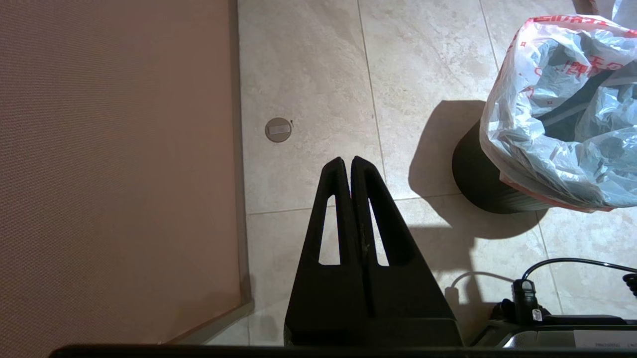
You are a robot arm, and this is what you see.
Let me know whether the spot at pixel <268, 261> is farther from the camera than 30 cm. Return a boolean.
True

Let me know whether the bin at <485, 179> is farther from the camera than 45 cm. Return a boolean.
True

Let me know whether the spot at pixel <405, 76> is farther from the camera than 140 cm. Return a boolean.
False

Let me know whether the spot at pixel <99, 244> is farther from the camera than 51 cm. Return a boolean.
False

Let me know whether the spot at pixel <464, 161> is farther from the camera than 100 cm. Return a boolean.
False

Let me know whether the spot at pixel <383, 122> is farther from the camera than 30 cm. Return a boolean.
True

